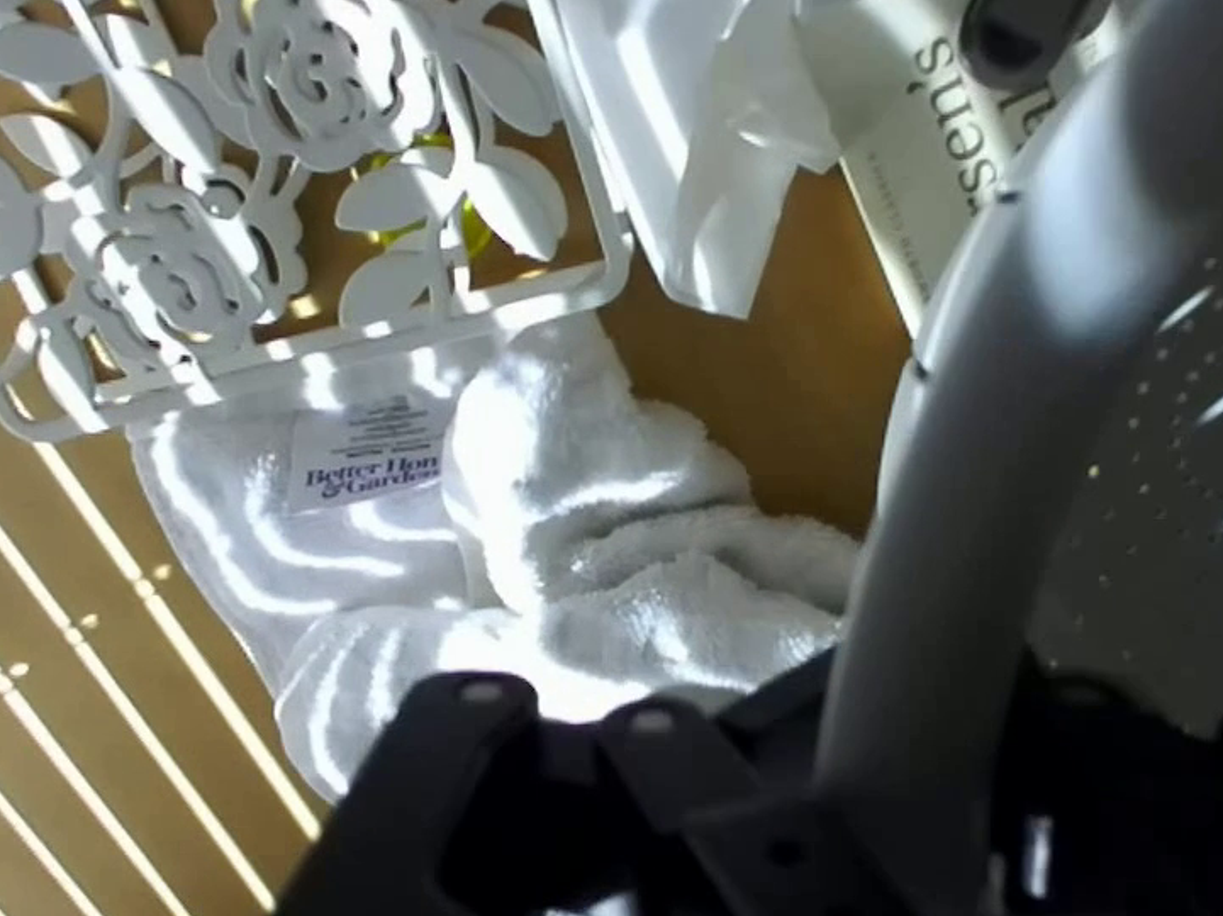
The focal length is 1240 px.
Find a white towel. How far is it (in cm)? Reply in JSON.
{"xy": [582, 567], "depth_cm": 30.3}
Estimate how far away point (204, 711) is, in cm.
36.8
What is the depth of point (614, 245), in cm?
28.6
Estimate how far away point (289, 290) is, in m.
0.296
